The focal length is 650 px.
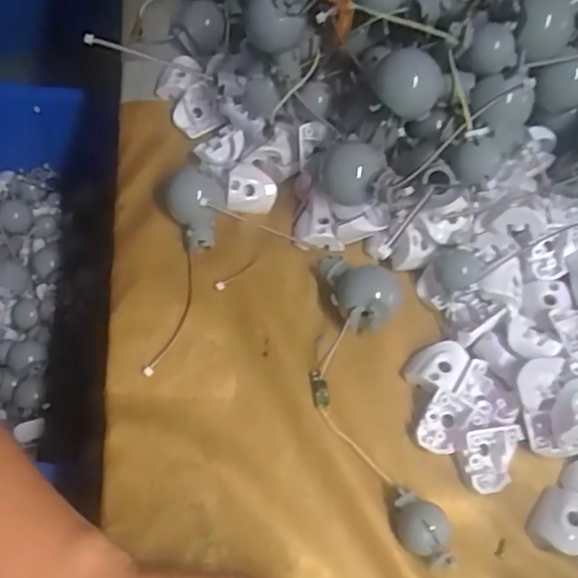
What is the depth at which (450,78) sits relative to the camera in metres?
0.357

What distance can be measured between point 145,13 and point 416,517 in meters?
0.449

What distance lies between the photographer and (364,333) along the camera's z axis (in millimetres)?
384

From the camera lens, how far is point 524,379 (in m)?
0.344

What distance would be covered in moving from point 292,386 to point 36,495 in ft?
0.484

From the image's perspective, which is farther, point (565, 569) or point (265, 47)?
point (265, 47)

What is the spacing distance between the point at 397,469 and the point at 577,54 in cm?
25.0

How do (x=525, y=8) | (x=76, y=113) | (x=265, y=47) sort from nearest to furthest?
(x=525, y=8), (x=265, y=47), (x=76, y=113)

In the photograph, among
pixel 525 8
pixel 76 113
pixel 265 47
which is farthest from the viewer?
pixel 76 113

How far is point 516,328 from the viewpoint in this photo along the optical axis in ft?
1.190

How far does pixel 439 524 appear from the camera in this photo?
310 millimetres

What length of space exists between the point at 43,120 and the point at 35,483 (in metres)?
0.580

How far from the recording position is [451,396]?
0.350m

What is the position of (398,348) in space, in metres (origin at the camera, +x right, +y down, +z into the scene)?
(0.064, 0.035, 0.382)

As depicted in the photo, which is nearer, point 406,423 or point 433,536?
point 433,536

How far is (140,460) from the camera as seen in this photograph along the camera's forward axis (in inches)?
13.41

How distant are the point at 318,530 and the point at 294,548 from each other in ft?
0.048

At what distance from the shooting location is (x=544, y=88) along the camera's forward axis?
1.235ft

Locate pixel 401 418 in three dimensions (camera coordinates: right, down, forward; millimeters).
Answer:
(62, 71, 359)

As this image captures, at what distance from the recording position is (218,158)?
1.422 feet

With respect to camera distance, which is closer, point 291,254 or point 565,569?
point 565,569

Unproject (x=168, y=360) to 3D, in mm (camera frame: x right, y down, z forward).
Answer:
(-68, 41, 366)

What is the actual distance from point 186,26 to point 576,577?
0.455 metres
